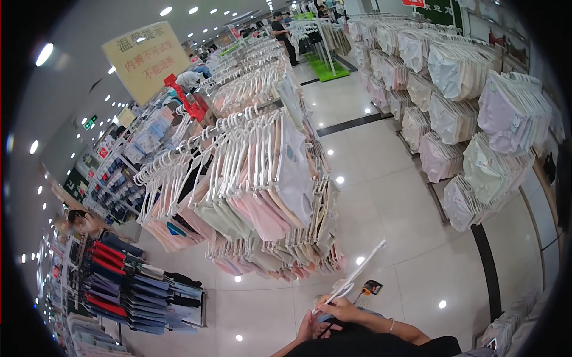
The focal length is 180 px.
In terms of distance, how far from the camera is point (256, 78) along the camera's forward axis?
0.618 meters

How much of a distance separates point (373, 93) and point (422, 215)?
1.306 m

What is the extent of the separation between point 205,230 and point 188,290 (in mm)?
1102

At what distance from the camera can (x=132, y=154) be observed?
1.505 m

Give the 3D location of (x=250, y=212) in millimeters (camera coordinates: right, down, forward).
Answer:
(-74, 54, 346)

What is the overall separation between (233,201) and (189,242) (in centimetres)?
29.5

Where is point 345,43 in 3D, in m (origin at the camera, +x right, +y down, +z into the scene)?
(0.888, -2.243, 2.158)

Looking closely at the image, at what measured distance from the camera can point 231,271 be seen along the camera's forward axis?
2.285ft

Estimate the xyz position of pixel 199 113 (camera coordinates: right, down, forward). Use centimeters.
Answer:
(-26.8, -21.4, 47.2)

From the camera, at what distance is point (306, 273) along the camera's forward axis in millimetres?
926

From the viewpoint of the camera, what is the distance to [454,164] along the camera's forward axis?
83.5 cm

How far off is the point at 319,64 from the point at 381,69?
7.501 ft

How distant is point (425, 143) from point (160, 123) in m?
2.408

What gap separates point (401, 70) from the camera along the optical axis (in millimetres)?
1022

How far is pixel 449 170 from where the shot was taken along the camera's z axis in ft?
2.895

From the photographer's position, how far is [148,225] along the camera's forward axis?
0.434 m

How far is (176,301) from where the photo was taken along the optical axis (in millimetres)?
956

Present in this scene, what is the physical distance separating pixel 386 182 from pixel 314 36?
93.97 inches
